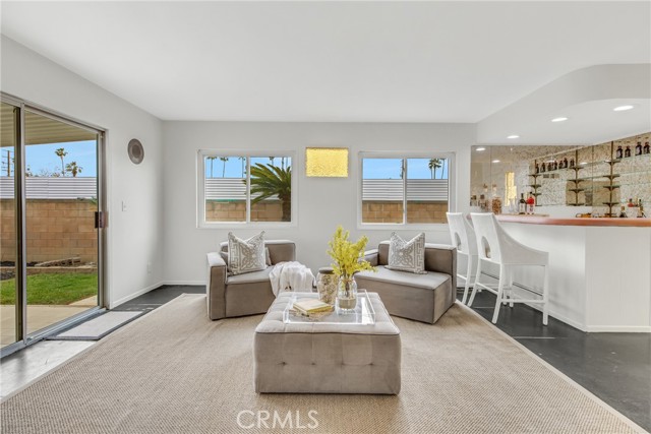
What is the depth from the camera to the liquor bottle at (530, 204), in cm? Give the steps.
Edges: (530, 192), (530, 214)
True span parallel to the image plane ≈ 31.9 cm
Span in pixels = 214 - 192 = 22 px
Focal length ≈ 320 px
Depth = focal length * true span / span in pixels = 320 * 31.9 / 22 = 464.0 cm
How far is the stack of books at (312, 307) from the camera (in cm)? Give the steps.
Edges: (292, 307), (333, 307)
True span parallel to the image plane ≈ 28.6 cm
Span in pixels = 333 - 292 = 41 px
Depth = focal length * true span / span in pixels = 320 * 28.6 / 41 = 223.2 cm
